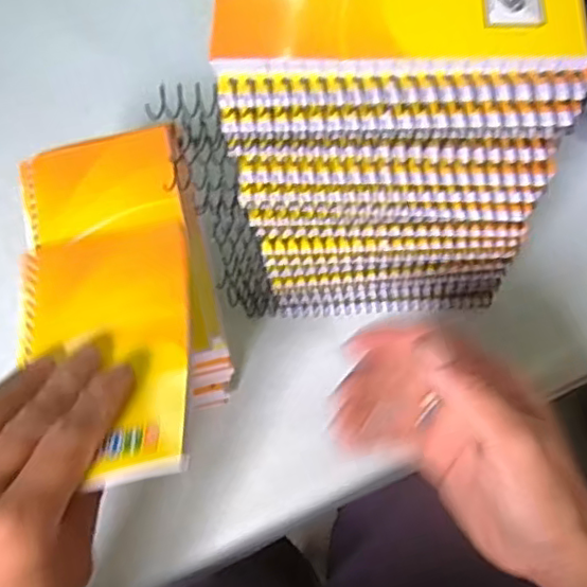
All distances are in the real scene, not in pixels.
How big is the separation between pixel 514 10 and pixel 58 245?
0.23 m

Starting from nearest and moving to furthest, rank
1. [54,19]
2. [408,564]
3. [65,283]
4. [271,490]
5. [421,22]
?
[421,22] → [65,283] → [271,490] → [408,564] → [54,19]

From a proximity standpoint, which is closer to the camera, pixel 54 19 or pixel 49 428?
pixel 49 428

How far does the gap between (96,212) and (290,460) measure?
17.4 cm

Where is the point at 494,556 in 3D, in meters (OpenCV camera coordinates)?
(0.090, 0.118, 0.276)

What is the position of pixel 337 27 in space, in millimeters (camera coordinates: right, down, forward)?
(16, -93, 237)

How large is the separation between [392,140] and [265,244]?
0.313 ft

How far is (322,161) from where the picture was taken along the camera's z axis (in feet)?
0.89

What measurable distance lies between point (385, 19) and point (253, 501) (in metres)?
0.26

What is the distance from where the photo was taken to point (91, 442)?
9.78 inches

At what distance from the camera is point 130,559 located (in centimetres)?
34.6

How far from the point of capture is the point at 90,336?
0.977 ft

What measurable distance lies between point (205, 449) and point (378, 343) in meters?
0.14

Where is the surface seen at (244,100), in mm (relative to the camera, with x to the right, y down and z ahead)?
(-18, -69, 243)

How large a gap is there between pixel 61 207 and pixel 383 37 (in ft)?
0.64

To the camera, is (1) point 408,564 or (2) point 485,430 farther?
(1) point 408,564

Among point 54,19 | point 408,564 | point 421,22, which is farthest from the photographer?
point 54,19

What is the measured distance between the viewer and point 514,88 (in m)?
0.23

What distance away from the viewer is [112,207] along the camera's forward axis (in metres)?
0.35

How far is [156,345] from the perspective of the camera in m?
0.29

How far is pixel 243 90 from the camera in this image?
0.24m

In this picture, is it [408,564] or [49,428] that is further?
[408,564]

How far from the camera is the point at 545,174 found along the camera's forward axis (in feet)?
0.87
